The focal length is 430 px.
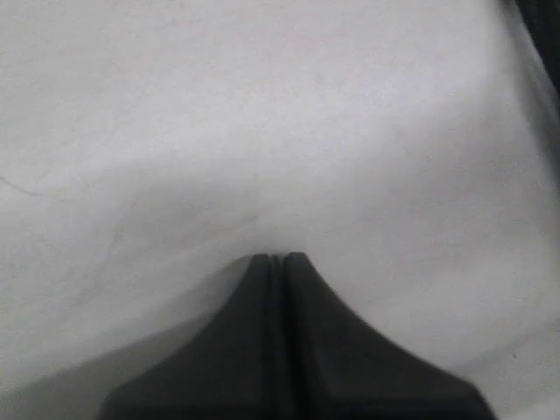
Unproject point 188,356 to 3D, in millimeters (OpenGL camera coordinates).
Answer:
(-14, -26, -68)

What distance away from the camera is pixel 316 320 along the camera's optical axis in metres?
0.08

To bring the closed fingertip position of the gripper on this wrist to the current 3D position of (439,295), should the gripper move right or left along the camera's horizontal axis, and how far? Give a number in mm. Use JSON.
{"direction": "right", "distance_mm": 49}

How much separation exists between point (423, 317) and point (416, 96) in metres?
0.07

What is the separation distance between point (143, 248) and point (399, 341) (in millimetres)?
82

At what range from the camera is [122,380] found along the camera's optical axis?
11.8cm

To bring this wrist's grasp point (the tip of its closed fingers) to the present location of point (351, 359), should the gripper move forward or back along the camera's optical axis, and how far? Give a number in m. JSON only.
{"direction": "back", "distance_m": 0.054}

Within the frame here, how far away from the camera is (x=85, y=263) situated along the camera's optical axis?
11.7 cm

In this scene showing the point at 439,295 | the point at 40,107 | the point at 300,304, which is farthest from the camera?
the point at 439,295

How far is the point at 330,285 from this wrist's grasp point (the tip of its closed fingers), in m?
0.02

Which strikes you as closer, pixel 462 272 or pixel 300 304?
pixel 300 304

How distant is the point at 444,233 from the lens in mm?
138

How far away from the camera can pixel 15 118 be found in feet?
0.38

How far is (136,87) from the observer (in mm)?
121

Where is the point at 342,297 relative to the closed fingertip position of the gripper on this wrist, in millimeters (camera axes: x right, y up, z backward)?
(18, 0, -11)

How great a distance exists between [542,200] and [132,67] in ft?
0.45

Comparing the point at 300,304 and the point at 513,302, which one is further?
the point at 513,302

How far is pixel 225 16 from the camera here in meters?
0.13

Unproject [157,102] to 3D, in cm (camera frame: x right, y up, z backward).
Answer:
(-3.4, 2.5, -12.2)

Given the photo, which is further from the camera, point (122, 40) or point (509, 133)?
point (509, 133)

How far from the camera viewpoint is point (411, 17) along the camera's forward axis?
138mm

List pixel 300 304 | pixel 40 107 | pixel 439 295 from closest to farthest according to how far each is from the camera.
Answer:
pixel 300 304 < pixel 40 107 < pixel 439 295

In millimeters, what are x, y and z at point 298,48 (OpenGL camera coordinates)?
(6, 43, -130)

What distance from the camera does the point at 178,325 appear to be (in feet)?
0.40

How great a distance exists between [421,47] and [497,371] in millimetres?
107

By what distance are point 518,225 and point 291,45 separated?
9.4 centimetres

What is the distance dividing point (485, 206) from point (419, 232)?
24mm
